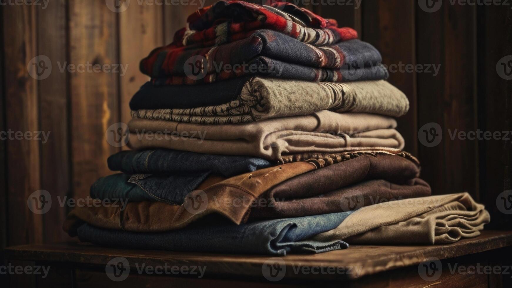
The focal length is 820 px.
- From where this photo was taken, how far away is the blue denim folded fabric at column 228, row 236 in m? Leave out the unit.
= 1.023
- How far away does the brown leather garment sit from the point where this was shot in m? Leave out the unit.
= 1.058
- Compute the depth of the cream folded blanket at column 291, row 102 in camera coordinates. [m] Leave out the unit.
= 1.081
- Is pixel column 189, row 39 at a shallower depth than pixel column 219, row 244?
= no
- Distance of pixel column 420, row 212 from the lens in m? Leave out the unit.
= 1.116
